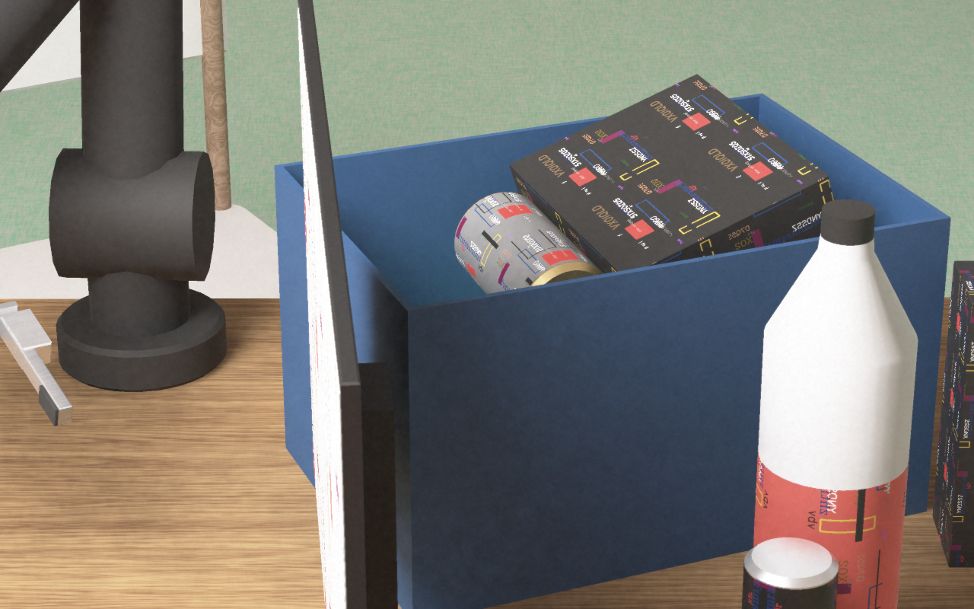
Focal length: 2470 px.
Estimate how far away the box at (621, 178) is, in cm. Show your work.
Physical size: about 19.5 cm
Endpoints: (523, 195), (793, 149)
Apparent size = sqrt((793 - 523)^2 + (195 - 149)^2) = 274 px
Distance = focal length * physical size / apparent size = 2470 * 19.5 / 274 = 175.8 cm
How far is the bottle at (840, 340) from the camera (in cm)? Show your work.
Physical size: about 20.5 cm
Endpoints: (827, 550), (849, 199)
Apparent size = sqrt((849 - 827)^2 + (550 - 199)^2) = 352 px
Distance = focal length * physical size / apparent size = 2470 * 20.5 / 352 = 143.8 cm
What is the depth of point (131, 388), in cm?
187.4
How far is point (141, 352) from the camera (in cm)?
186.5
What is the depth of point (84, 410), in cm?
185.2
